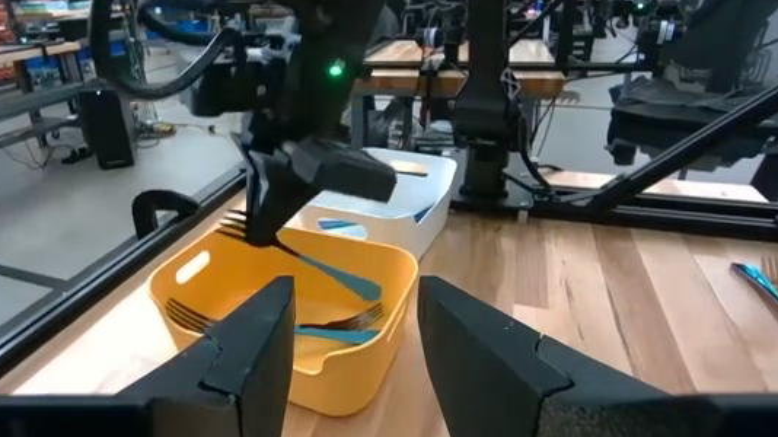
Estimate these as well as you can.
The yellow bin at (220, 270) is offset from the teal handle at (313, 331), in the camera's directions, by 9.2 centimeters to the left, 5.2 centimeters up and 3.4 centimeters forward.
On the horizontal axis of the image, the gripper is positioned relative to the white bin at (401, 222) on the left.
